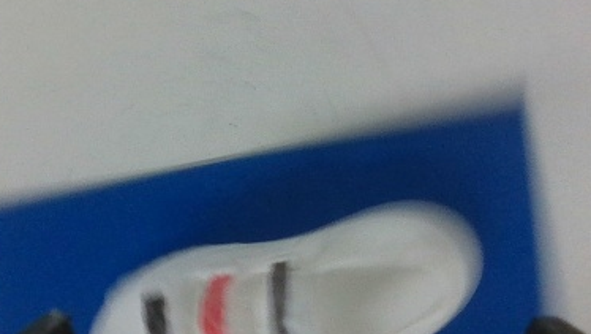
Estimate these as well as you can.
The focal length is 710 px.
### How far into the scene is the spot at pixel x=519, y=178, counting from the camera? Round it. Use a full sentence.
By my estimate, the spot at pixel x=519, y=178 is 11 in from the camera.

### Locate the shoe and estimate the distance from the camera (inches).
x=286, y=314, 9 in

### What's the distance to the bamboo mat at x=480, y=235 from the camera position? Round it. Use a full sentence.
I can't tell, because I don't see any bamboo mat.

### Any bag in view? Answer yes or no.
no

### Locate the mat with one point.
x=51, y=249

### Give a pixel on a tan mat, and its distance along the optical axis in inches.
I don't see any tan mat in this image.

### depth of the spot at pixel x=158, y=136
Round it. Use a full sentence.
The camera depth at the spot at pixel x=158, y=136 is 10 in.

